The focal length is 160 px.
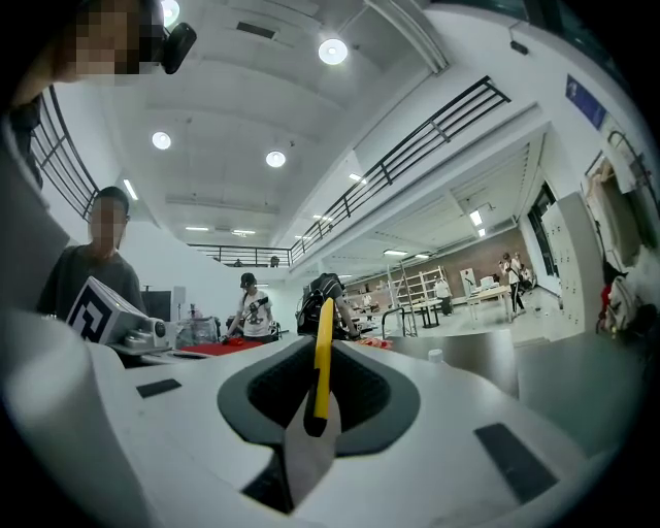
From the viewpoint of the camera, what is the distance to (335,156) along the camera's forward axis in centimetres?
376.3

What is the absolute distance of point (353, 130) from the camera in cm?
318.3

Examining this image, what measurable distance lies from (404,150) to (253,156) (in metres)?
4.175

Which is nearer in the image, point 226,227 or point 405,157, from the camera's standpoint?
point 405,157

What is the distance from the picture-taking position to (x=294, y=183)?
17.237 feet

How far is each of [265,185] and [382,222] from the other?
14.619 ft

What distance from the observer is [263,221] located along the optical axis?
21.807ft

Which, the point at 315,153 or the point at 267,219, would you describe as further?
the point at 267,219

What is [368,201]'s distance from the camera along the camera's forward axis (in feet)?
9.581

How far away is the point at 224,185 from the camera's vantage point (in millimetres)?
4588

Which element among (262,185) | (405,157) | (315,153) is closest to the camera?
(405,157)

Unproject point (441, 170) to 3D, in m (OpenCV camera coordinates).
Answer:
(1.665, -1.324, 1.754)

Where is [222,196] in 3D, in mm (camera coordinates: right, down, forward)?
(-3949, -2486, 4986)

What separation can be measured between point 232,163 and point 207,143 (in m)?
0.981

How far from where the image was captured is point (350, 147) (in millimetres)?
3483

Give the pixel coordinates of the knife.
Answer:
(323, 356)

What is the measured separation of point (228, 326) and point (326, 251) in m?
2.998

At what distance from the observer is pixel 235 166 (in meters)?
4.093
